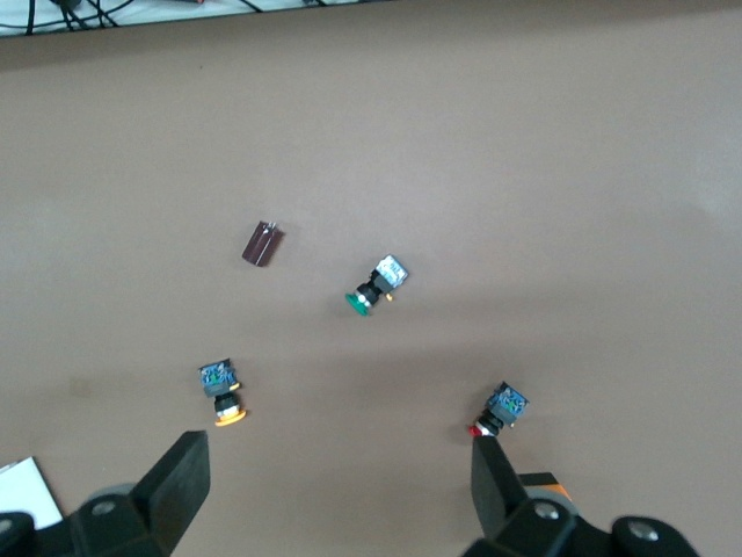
Operator: Please estimate how far the button at column 224, row 391 lies ahead of the gripper tips along its pointing axis.
Robot: Roughly 38.4cm.
Operator: what's the side-to-side gap from the fingers to the button at column 224, row 391
Robot: Probably 17.2cm to the left.
